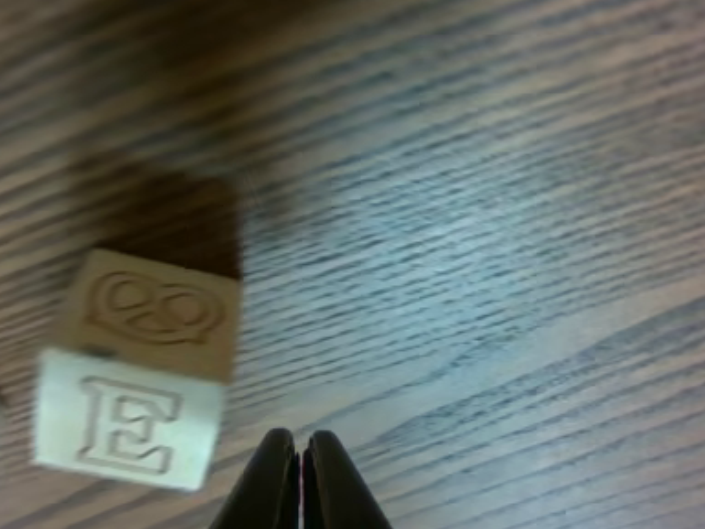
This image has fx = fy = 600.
What is the distance between the point at (634,0) and the point at (68,447), measured point to point? In meters, please. Answer in JSON. Answer: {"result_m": 0.118}
Distance of the point at (163,140) from the lens? In meters, please. Answer in JSON. Answer: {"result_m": 0.101}
If I drew a straight line from the point at (537,191) to the point at (163,140), how long would it be? In meters, please. Answer in JSON. Answer: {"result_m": 0.069}
Which would the camera see as farther away: the point at (68,447) or the point at (33,396)? Answer in JSON. Answer: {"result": "point at (33,396)"}
